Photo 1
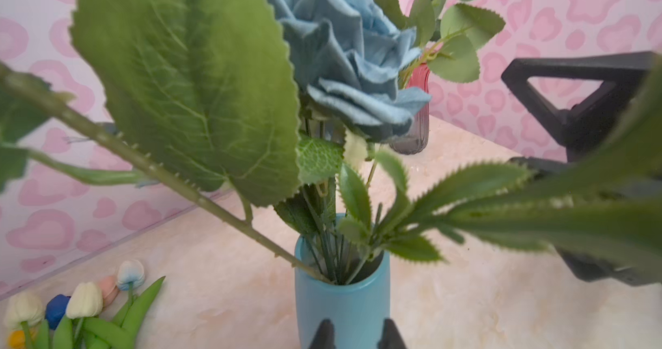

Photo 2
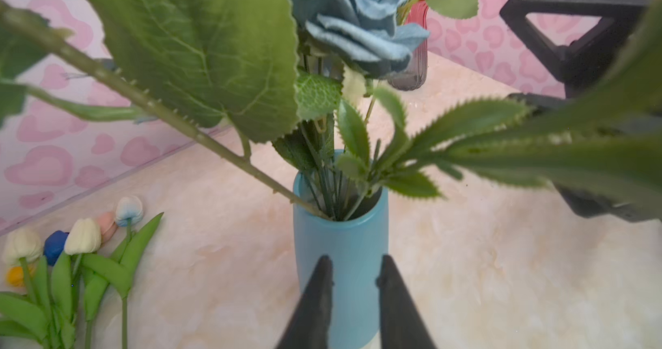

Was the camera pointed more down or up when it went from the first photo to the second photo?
down
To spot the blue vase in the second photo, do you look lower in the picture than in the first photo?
no
